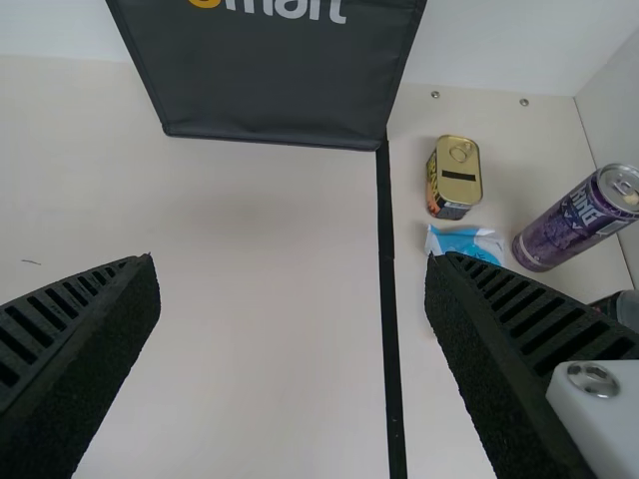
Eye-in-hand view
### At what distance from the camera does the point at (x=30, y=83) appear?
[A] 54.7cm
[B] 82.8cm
[A]

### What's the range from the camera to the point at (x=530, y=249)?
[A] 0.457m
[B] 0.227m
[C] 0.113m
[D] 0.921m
[A]

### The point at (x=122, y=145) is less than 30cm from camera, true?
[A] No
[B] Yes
[A]

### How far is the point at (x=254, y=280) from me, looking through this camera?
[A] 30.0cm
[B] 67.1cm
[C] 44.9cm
[C]

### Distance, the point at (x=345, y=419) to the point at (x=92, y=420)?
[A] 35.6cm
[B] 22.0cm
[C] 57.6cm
[A]

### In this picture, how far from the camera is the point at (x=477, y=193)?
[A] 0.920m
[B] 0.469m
[B]

